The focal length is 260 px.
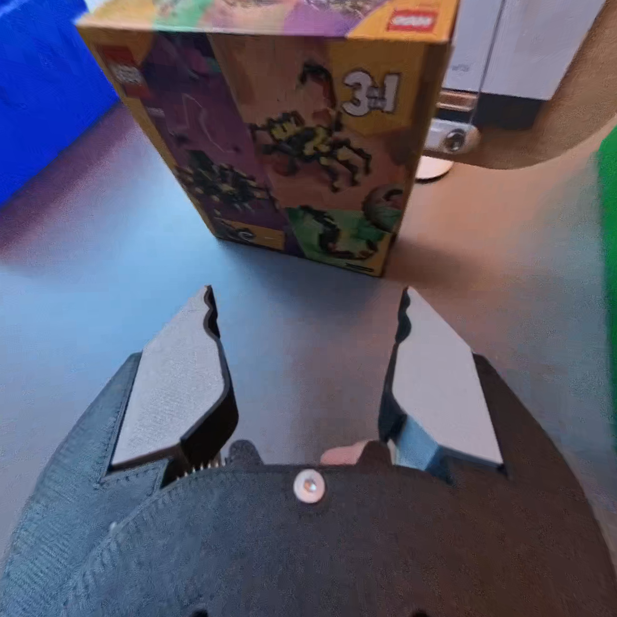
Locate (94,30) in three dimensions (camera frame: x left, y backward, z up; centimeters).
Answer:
(9.2, -11.2, 12.0)

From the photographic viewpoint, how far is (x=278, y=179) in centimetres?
15.0

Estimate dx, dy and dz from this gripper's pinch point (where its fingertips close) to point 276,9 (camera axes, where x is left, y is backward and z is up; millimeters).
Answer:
(12, 53, 101)

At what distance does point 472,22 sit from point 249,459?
0.231 meters

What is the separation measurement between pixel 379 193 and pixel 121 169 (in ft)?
1.026

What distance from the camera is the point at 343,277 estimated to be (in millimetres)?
211

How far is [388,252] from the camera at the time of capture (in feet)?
0.575

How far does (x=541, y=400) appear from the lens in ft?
0.527

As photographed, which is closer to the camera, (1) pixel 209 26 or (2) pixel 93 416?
(2) pixel 93 416

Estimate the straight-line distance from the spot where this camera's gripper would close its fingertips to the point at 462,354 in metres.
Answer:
0.089

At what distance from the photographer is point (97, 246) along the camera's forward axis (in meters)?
0.251

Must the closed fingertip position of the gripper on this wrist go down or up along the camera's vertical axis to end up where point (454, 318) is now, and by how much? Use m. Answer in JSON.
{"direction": "down", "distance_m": 0.022}

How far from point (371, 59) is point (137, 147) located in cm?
33.0

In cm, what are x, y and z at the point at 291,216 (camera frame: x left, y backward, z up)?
(1.1, -17.5, 6.2)

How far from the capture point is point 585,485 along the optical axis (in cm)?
14.2

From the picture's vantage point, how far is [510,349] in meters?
0.175

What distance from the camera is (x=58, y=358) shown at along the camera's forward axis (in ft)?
0.681

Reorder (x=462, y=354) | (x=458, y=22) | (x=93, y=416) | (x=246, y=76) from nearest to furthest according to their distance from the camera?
(x=93, y=416) < (x=462, y=354) < (x=246, y=76) < (x=458, y=22)

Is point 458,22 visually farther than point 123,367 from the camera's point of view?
Yes

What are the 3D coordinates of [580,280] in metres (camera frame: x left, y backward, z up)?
(-0.198, -0.188, 0.020)

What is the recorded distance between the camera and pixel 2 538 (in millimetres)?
161

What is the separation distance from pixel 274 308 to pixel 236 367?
0.172 feet

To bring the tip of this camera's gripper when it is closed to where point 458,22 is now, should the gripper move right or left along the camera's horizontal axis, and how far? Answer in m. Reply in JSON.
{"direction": "right", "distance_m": 0.083}

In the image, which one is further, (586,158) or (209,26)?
(586,158)

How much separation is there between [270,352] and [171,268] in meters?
0.124

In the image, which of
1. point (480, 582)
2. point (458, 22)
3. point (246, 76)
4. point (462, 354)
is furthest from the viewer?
point (458, 22)

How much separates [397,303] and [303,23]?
159 mm
